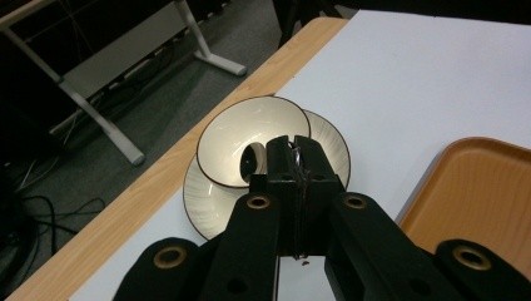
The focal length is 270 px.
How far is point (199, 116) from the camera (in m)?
1.488
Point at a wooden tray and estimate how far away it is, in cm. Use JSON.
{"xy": [471, 205], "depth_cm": 23.3}
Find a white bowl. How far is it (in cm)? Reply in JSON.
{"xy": [262, 118], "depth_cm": 29.9}
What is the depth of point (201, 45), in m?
1.745
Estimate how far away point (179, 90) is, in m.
1.697
